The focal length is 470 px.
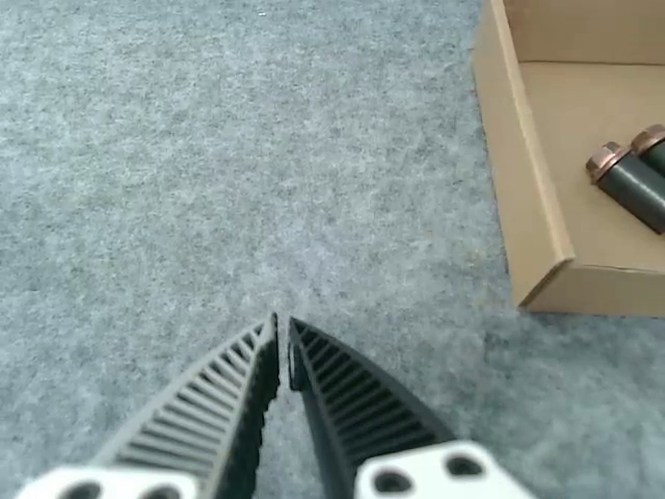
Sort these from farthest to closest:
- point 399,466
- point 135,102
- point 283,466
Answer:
point 135,102
point 283,466
point 399,466

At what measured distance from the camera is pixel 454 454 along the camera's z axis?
0.250 feet

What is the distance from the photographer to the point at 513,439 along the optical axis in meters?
0.152

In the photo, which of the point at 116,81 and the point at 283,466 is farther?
the point at 116,81

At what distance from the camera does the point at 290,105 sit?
0.212m

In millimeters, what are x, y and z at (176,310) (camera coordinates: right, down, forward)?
(-57, 20, 171)

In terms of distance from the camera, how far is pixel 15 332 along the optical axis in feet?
0.554

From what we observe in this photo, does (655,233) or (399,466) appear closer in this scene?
(399,466)

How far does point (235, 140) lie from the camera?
0.204 metres

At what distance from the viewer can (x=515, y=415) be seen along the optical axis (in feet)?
0.509

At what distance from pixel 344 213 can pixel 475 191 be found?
0.055 m

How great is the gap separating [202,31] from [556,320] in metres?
0.211

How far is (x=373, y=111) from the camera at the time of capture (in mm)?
209

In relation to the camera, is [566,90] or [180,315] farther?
[566,90]

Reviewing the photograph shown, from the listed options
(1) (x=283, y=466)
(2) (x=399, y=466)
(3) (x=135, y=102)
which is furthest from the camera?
(3) (x=135, y=102)

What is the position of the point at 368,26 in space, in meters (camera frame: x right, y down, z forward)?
(0.019, -0.115, 0.238)

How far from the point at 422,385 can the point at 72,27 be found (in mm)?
246

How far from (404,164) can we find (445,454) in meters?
0.140

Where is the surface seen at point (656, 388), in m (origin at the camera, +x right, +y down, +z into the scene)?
(0.109, 0.045, 0.158)

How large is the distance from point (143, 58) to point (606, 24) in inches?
8.98

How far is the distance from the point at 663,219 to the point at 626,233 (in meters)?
0.014

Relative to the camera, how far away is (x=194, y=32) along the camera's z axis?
0.237 metres

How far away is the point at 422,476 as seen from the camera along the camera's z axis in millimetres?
72
